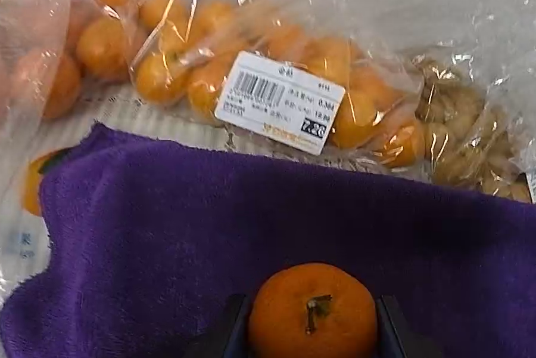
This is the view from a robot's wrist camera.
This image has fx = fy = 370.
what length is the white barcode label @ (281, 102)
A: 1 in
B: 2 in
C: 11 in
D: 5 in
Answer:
B
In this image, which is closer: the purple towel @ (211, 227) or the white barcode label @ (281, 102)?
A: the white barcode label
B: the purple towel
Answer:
B
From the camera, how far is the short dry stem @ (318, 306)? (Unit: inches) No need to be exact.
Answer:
4 in
